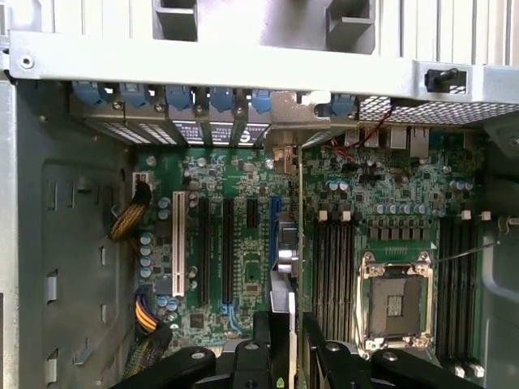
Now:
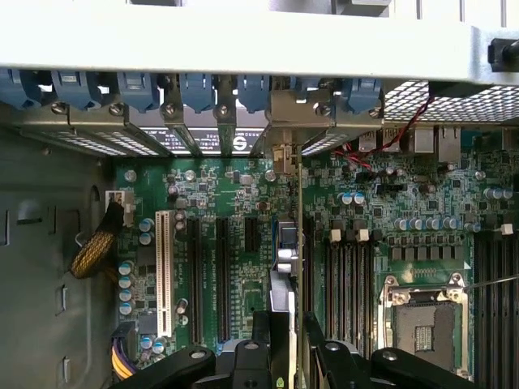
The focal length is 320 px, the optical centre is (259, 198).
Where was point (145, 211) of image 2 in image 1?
[163, 191]
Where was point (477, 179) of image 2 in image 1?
[444, 172]
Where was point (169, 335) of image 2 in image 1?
[182, 295]
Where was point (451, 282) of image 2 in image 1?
[419, 259]
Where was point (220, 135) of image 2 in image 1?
[233, 130]
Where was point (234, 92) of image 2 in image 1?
[248, 97]
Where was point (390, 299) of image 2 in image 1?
[367, 272]
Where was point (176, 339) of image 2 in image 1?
[186, 301]
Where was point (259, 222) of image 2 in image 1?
[259, 203]
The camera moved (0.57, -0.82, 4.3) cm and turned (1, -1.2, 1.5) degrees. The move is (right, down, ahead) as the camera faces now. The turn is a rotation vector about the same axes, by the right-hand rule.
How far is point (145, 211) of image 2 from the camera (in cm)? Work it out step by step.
Same point in image 1: (163, 191)
Lens distortion: small
With the camera's turn undone = (163, 191) rotated by (-1, 1.2, -1.5) degrees = (170, 199)
Disparity in x = 170 - 145 = 25 px
Pixels from centre = 170 - 259 = -89 px
Depth = (focal length × move right - pixels from centre × move ahead) / disparity = (320 × 0.57 - (-89) × 4.3) / 25 = (182.4 - (-382.7)) / 25 = 565.1 / 25 = 22.6 cm
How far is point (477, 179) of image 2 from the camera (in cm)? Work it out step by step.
Same point in image 1: (444, 172)
Lens distortion: small
With the camera's turn undone = (444, 172) rotated by (-1, 1.2, -1.5) degrees = (452, 172)
Disparity in x = 452 - 477 = -25 px
Pixels from centre = 452 - 259 = 193 px
Depth = (focal length × move right - pixels from centre × move ahead) / disparity = (320 × 0.57 - 193 × 4.3) / (-25) = (182.4 - 829.9) / (-25) = -647.5 / (-25) = 25.9 cm
